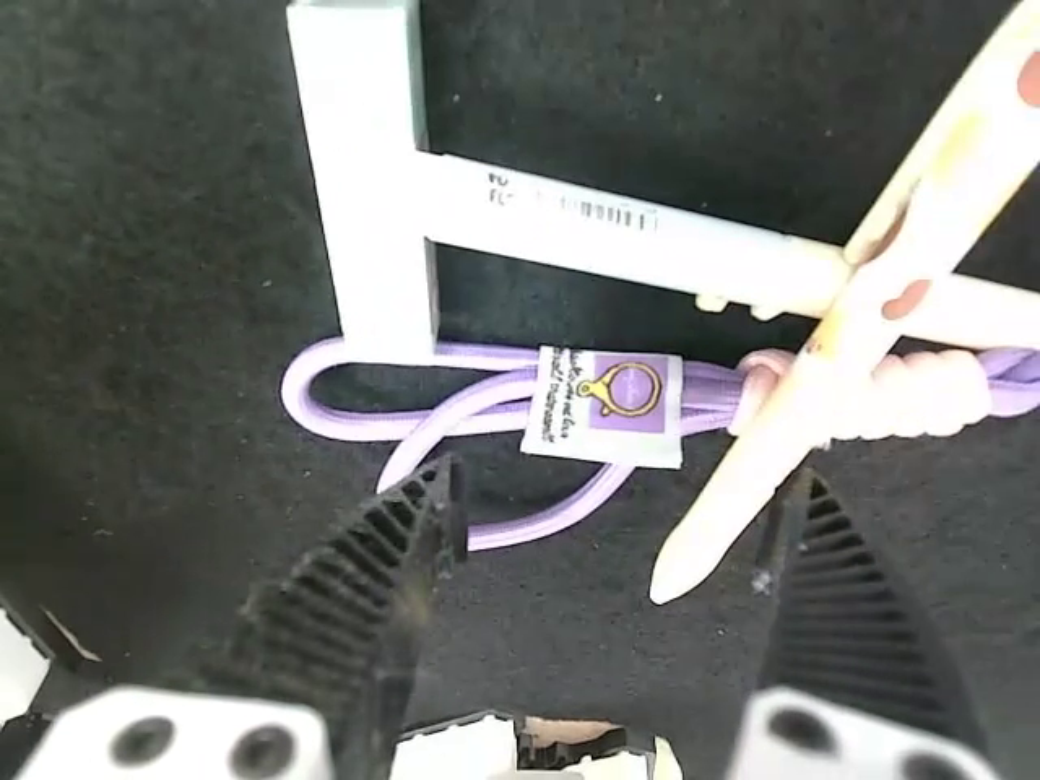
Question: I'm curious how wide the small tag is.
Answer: 30 mm

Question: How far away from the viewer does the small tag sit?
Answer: 147 mm

